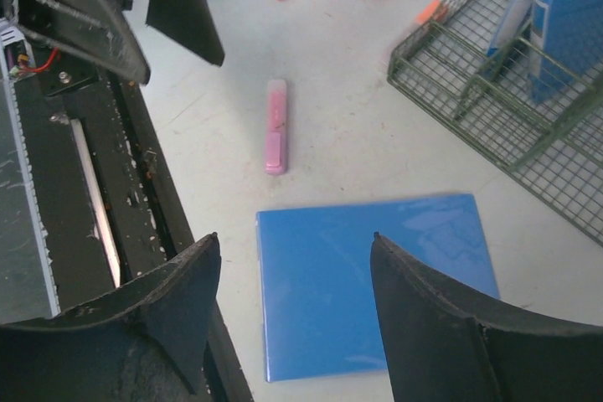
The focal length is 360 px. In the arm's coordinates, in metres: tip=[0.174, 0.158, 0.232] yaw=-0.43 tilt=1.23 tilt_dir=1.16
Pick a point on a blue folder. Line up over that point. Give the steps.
Blue folder: pixel (321, 327)
Spot straight below the gripper: (311, 290)
Error right in the picture: about 0.009 m
Error up in the picture: about -0.033 m
Picture right, in the arm's axes = (cos(yaw), sin(yaw)) = (cos(-0.43), sin(-0.43)) = (0.909, -0.417)
Picture up, in the arm's axes = (-sin(yaw), cos(yaw)) = (0.417, 0.909)
Move = error right * picture right + error up * picture up = 0.009 * (0.909, -0.417) + (-0.033) * (0.417, 0.909) = (-0.006, -0.034) m
Target = tip + move = (0.174, 0.158) + (-0.006, -0.034) = (0.168, 0.124) m
Distance to move = sqrt((-0.006)^2 + (-0.034)^2) = 0.035 m
Already lined up (within 0.02 m)? 0.035 >= 0.02, so no
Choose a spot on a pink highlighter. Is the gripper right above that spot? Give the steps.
Pink highlighter: pixel (276, 150)
Spot straight below the gripper: (311, 290)
Error right in the picture: about -0.035 m
Error up in the picture: about 0.149 m
Picture right, in the arm's axes = (cos(yaw), sin(yaw)) = (cos(-0.43), sin(-0.43)) = (0.909, -0.417)
Picture up, in the arm's axes = (-sin(yaw), cos(yaw)) = (0.417, 0.909)
Move = error right * picture right + error up * picture up = -0.035 * (0.909, -0.417) + 0.149 * (0.417, 0.909) = (0.030, 0.150) m
Target = tip + move = (0.174, 0.158) + (0.030, 0.150) = (0.204, 0.308) m
Distance to move = sqrt(0.030^2 + 0.150^2) = 0.153 m
Lined up (within 0.02 m)? 0.153 >= 0.02, so no
